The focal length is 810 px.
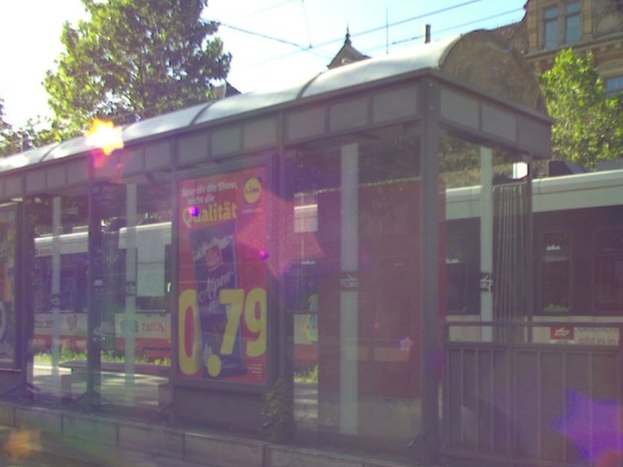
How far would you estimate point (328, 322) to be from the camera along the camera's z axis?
611cm

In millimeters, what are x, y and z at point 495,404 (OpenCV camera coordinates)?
(1145, 1034, 4912)

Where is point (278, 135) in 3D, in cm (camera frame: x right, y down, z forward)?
(-25, -74, 640)

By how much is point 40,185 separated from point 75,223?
9.37 feet

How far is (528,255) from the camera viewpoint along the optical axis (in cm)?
631

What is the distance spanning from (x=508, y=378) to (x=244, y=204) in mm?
2699

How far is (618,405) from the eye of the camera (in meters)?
4.37

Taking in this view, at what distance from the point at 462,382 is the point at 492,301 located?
95 centimetres

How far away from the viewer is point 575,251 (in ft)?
38.4

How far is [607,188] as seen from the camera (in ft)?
37.8

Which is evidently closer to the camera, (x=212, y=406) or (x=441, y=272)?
(x=441, y=272)

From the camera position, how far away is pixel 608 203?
452 inches

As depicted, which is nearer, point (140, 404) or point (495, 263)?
point (495, 263)

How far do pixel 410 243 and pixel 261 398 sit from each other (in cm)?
173

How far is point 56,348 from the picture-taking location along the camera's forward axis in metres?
8.56

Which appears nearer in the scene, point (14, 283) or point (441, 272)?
point (441, 272)

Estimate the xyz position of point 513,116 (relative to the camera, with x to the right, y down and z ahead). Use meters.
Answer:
(1.57, -0.87, 6.25)

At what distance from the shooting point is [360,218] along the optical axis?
5892 millimetres

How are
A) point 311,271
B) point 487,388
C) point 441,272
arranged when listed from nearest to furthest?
1. point 487,388
2. point 441,272
3. point 311,271

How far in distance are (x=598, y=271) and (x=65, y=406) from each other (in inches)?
363

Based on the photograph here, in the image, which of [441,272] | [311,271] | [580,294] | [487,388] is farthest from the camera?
[580,294]

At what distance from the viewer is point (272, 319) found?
6250 mm

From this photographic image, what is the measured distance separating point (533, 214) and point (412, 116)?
5.08ft
